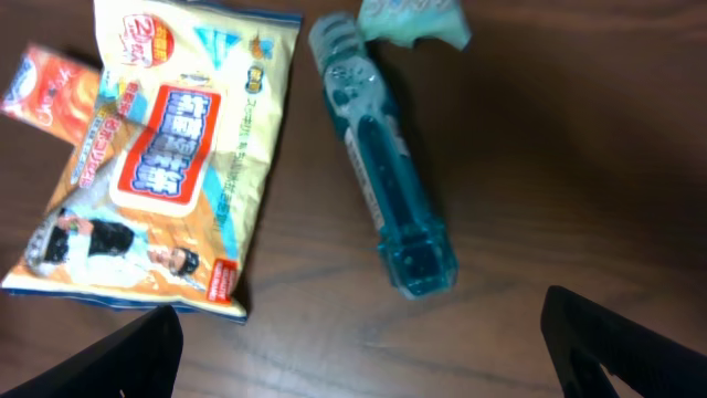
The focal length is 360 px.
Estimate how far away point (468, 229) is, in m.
0.24
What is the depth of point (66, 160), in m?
0.26
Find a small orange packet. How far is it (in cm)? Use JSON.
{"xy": [50, 95], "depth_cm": 24.6}
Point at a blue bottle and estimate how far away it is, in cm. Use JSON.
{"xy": [415, 250], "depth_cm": 17.8}
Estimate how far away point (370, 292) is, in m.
0.24
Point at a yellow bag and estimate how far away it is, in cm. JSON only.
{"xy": [138, 244], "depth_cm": 20.8}
